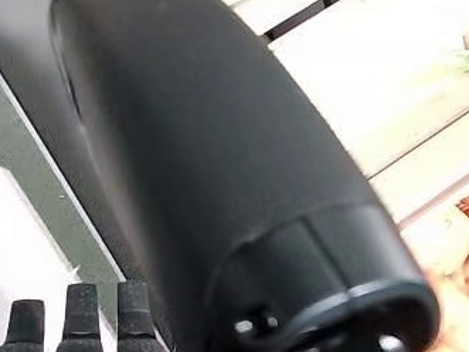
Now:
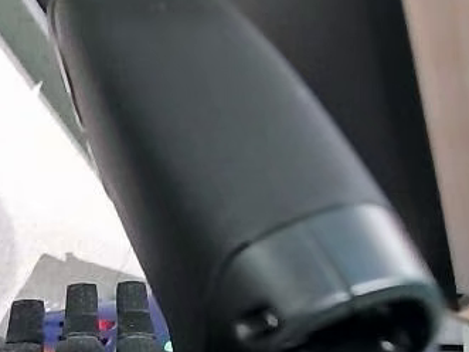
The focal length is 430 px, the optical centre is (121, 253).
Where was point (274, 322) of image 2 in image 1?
on the gripper
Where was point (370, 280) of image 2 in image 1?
on the gripper
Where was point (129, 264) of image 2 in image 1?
out of view
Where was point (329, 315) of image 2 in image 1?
on the gripper
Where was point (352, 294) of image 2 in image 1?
on the gripper
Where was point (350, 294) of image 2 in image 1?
on the gripper
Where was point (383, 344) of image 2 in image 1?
on the gripper
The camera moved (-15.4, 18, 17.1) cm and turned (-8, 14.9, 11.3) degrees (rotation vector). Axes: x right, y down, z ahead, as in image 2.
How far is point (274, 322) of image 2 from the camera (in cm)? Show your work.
Match in image 1: it moves with the camera, so can't triangulate
Depth ≈ 5.2 cm
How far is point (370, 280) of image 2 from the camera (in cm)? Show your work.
Match in image 1: it moves with the camera, so can't triangulate
Depth ≈ 5.0 cm
